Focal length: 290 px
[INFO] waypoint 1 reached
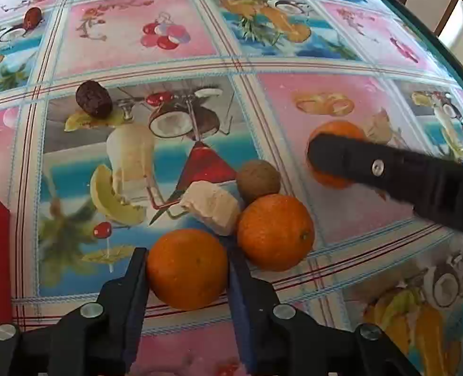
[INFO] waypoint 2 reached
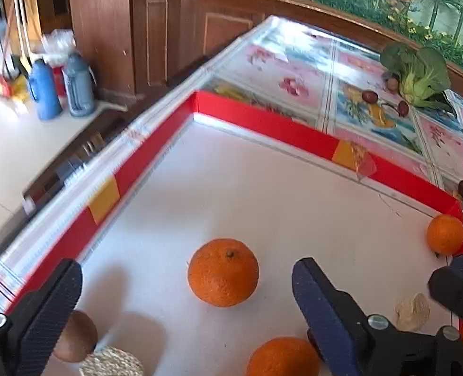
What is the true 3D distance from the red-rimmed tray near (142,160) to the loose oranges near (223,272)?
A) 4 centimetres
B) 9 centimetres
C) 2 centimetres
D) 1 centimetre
B
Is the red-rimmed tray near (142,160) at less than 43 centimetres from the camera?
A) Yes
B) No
A
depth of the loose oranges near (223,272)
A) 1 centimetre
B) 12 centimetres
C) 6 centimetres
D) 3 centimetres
B
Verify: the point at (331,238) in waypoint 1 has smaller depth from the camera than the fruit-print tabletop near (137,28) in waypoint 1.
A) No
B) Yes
B
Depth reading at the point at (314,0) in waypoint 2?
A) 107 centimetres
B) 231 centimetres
A
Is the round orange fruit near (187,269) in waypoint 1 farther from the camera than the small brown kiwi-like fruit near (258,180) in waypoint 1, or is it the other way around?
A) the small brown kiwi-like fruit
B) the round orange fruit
A
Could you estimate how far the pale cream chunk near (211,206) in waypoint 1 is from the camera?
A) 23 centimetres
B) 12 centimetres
B
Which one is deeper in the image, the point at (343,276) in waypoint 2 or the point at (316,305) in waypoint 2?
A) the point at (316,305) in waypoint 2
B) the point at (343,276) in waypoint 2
B
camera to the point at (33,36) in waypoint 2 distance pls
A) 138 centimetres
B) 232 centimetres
A
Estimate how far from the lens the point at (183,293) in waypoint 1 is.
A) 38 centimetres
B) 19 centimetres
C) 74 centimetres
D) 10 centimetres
D
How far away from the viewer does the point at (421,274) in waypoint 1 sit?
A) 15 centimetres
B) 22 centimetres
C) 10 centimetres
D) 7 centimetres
A
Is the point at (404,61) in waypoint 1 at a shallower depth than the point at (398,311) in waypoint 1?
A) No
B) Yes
A
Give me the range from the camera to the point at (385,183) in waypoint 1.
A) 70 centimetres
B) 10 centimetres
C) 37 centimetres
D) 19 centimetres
B
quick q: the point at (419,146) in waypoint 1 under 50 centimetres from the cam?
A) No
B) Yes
B
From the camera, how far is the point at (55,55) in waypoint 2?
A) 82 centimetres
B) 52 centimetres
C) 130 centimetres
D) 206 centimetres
C
